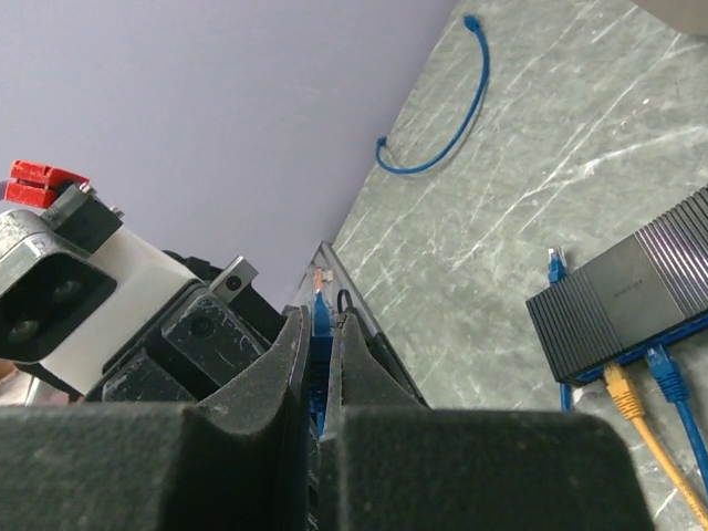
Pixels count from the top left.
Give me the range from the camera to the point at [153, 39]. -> Roughly 61.9 centimeters from the viewpoint.
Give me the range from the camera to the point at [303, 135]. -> Roughly 73.1 centimeters from the viewpoint.
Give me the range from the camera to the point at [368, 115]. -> Roughly 74.5 centimeters from the viewpoint.
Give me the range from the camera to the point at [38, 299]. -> Roughly 15.1 centimeters from the viewpoint.
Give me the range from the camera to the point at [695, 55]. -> Roughly 34.3 centimeters from the viewpoint.
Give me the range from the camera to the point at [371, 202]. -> Roughly 72.2 centimeters from the viewpoint.
